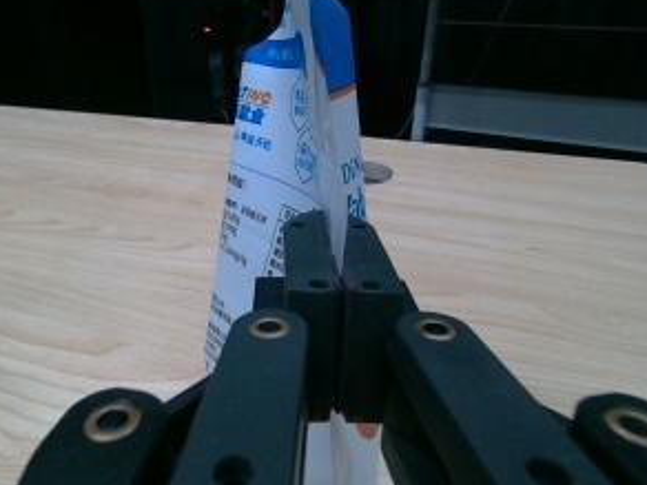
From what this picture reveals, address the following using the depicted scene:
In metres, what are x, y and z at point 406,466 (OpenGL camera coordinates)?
(0.012, -0.033, -0.071)

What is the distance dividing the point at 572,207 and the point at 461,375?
1.157 ft

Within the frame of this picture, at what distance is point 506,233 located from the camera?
0.34 metres

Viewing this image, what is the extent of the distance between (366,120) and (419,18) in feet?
1.23

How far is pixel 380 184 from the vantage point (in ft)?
1.33

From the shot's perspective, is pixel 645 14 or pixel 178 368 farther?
pixel 645 14

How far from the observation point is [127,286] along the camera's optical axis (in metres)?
0.29

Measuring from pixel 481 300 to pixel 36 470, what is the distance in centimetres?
26.4

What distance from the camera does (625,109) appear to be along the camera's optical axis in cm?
139.7

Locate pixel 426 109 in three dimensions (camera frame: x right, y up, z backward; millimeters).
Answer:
(333, 435, -1597)

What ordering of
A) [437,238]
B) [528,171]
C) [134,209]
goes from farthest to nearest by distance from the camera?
[528,171] → [134,209] → [437,238]

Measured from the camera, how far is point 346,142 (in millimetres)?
101

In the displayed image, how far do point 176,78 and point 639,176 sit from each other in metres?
1.35

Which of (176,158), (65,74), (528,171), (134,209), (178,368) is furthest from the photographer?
(65,74)

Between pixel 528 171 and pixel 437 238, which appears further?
pixel 528 171

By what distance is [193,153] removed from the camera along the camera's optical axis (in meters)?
0.47

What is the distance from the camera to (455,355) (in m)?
0.07

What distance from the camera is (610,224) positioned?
0.35 metres

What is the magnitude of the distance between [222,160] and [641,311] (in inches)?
13.50

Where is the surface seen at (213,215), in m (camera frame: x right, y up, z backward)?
(-0.084, 0.020, -0.365)

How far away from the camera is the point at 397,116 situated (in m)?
1.69

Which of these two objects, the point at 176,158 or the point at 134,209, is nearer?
the point at 134,209

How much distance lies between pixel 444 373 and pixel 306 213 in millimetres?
65
